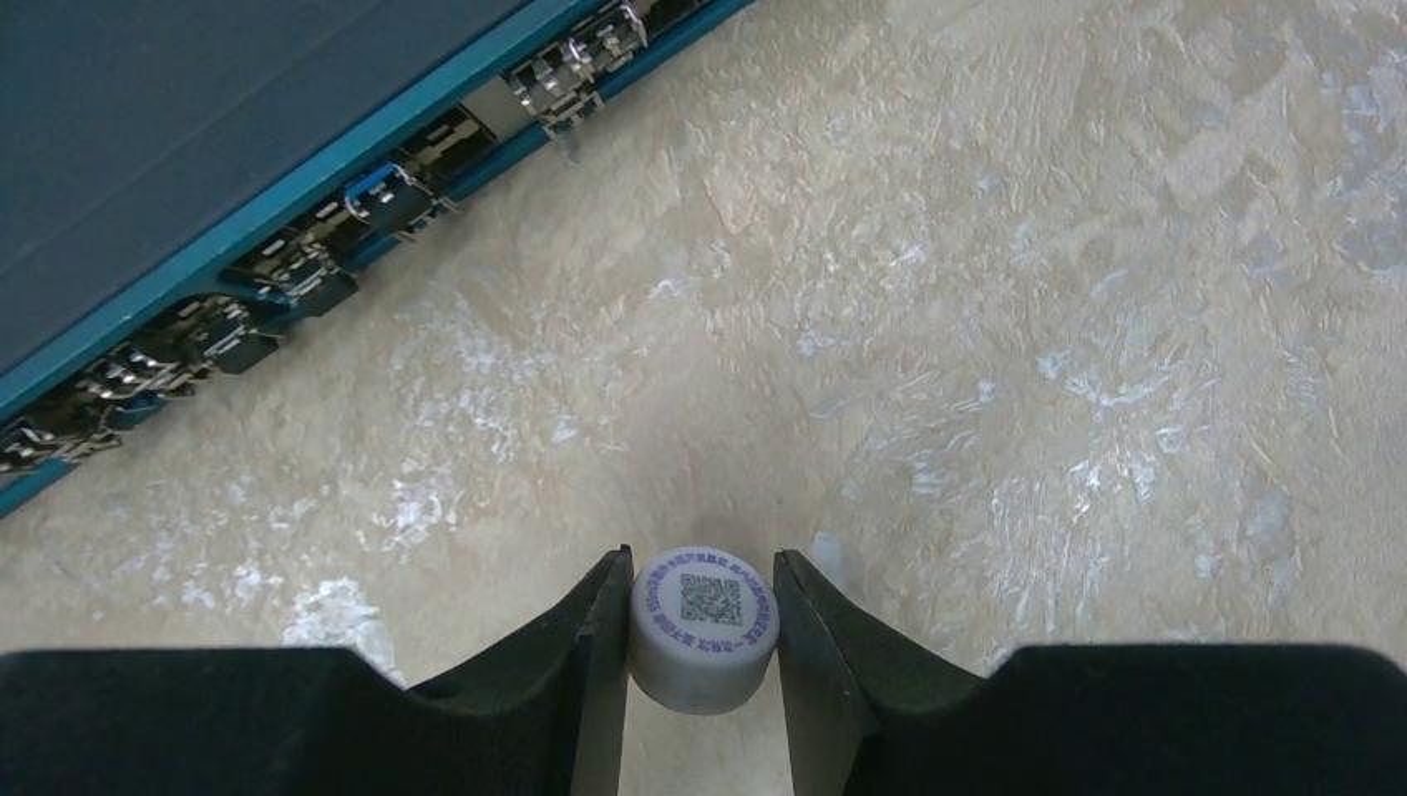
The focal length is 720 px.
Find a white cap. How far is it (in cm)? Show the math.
Pixel: (705, 622)
Edge pixels: (704, 548), (704, 713)
Size in pixels = 713 − 548 = 165 px
Actual size ≈ 2.8 cm
Depth = focal length × actual size ÷ size in pixels = 720 × 2.8 ÷ 165 = 12.2 cm
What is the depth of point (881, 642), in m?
0.093
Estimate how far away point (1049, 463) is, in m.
0.163
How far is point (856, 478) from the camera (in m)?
0.167
